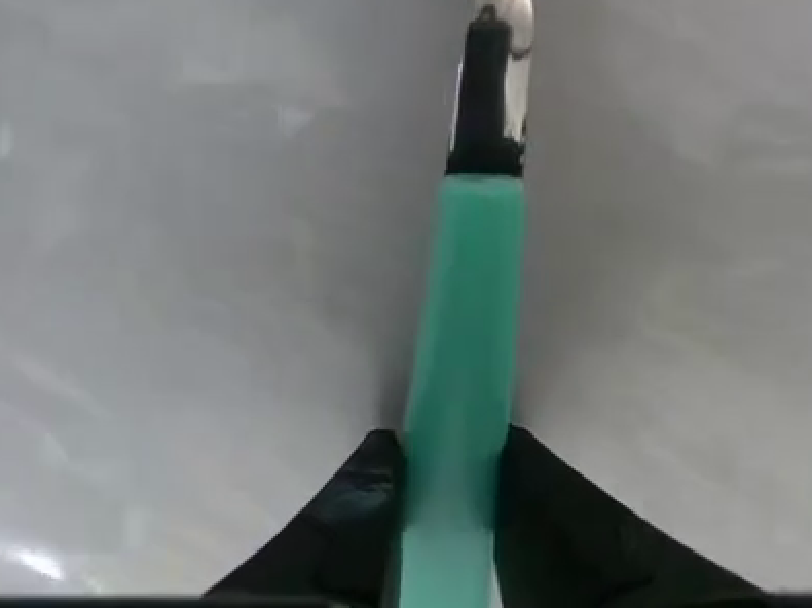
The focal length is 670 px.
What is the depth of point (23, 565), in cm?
11.1
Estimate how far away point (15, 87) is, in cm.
7.1
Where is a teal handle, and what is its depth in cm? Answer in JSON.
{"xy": [459, 395], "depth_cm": 8.1}
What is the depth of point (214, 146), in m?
0.07
